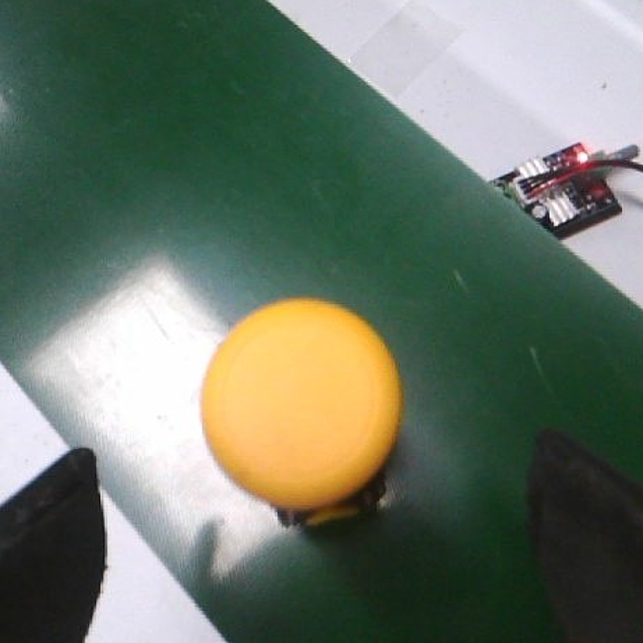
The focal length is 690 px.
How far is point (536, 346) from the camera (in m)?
0.20
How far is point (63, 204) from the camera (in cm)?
22.8
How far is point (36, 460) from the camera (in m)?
0.27
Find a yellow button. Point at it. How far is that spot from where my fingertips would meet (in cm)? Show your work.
Where the fingertips would meet: pixel (325, 494), depth ~ 11.7 cm
Yellow button: pixel (301, 395), depth ~ 13.7 cm
Forward = object depth - fingertip depth = 13.7 - 11.7 = 2.0 cm
Right of the fingertips ~ -0.4 cm
Down from the fingertips ~ -1.4 cm
Distance = sqrt(forward**2 + right**2 + down**2) = sqrt(2.0**2 + (-0.4)**2 + (-1.4)**2) = 2.5 cm
